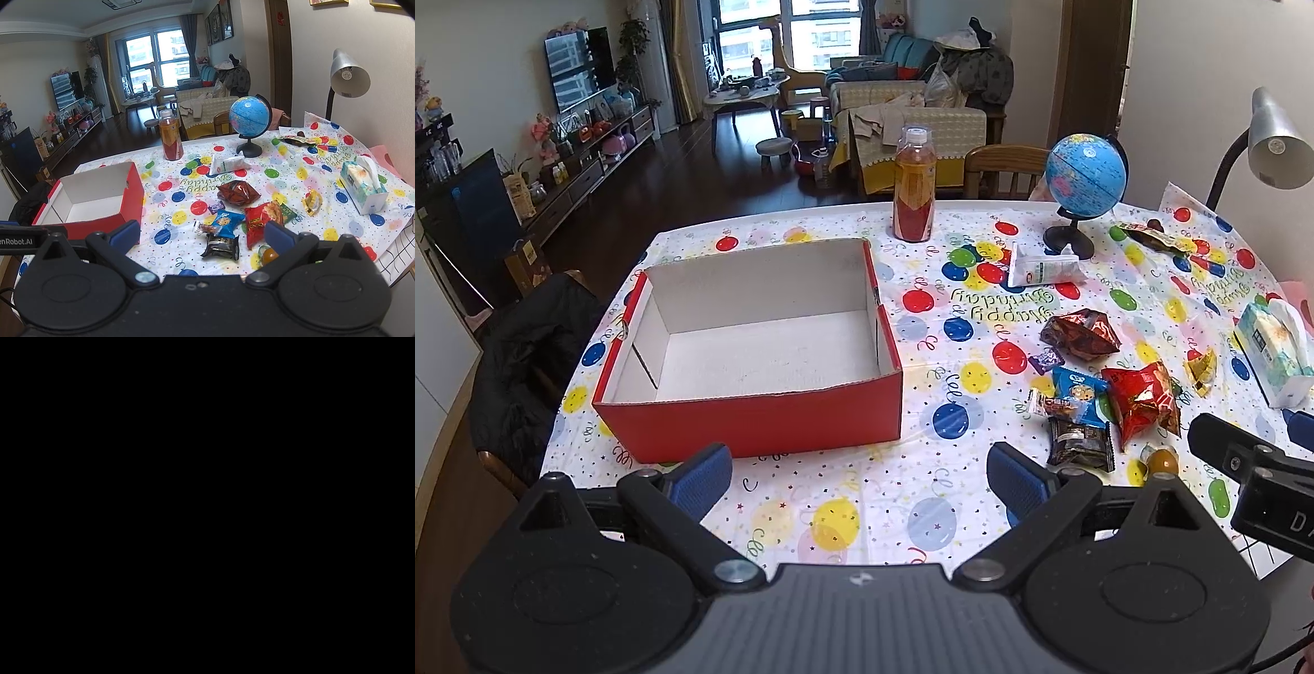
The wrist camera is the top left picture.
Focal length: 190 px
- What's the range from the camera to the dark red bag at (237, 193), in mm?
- The dark red bag at (237, 193) sits about 449 millimetres away.
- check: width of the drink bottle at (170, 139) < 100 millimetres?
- Yes.
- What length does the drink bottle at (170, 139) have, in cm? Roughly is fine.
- Around 19 centimetres long.
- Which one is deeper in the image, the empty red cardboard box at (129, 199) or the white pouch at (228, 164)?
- The more distant is the white pouch.
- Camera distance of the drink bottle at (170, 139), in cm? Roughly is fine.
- Roughly 67 centimetres from the viewpoint.
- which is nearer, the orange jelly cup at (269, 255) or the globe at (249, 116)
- The orange jelly cup is closer to the camera.
